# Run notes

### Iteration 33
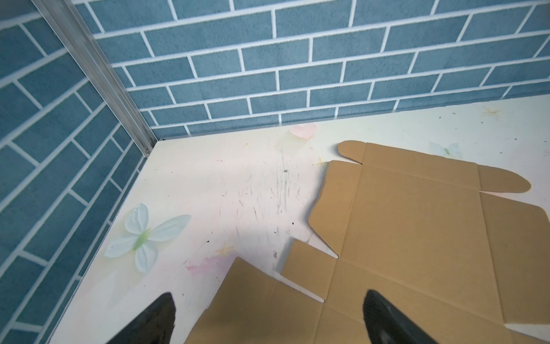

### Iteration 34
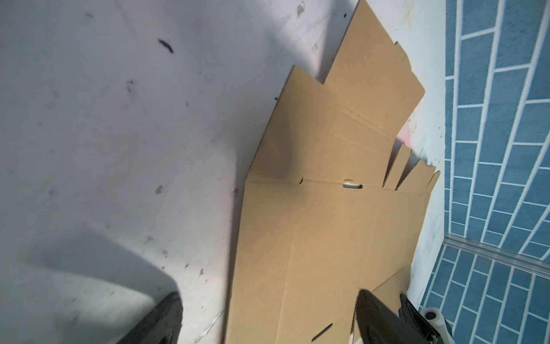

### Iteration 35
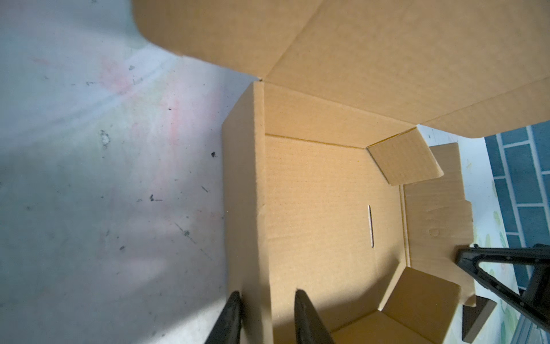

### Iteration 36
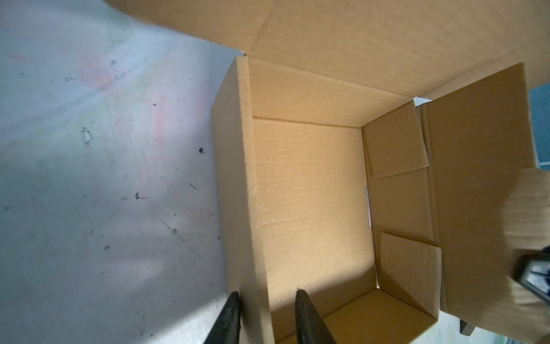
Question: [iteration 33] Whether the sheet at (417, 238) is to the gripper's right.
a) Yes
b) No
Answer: a

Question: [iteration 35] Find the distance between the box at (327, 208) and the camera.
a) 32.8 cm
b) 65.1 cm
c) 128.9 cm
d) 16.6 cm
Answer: d

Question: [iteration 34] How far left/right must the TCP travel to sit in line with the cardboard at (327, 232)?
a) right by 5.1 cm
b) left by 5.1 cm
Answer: a

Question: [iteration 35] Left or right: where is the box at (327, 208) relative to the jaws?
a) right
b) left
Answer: a

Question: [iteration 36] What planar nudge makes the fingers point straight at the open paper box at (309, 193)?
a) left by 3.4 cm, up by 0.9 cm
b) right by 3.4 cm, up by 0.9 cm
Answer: b

